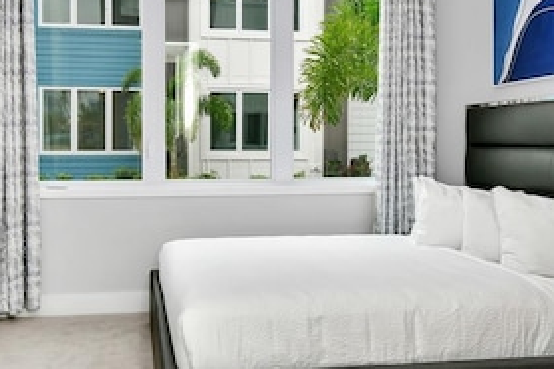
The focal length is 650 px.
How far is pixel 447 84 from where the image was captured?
4408 millimetres

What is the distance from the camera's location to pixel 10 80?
369cm

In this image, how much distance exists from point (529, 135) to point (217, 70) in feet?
6.28

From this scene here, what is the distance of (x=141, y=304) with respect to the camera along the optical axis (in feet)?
13.5

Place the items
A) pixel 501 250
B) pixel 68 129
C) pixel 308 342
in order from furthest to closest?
pixel 68 129 > pixel 501 250 > pixel 308 342

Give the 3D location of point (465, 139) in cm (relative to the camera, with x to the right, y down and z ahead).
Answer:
(124, -30, 439)

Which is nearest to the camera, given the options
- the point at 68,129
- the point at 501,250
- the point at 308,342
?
the point at 308,342

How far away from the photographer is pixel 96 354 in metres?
3.31

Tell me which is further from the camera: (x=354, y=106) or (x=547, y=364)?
(x=354, y=106)

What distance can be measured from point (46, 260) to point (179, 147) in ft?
3.57

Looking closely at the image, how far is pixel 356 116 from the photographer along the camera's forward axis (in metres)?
4.42

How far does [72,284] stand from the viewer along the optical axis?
4004 millimetres

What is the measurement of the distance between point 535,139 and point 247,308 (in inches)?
83.8

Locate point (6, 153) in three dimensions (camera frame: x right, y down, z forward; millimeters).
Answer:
(-1593, -182, 3705)

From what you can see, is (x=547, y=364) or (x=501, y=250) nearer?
(x=547, y=364)

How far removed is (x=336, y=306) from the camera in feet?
7.48

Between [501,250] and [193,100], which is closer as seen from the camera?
[501,250]

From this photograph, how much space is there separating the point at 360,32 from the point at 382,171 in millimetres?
959

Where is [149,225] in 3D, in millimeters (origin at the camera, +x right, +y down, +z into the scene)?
(-815, 254, 4095)

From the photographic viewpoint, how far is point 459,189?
350 cm

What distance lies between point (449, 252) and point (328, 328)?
1.20 metres

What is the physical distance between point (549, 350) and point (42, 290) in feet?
9.36

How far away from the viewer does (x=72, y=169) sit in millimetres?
4037
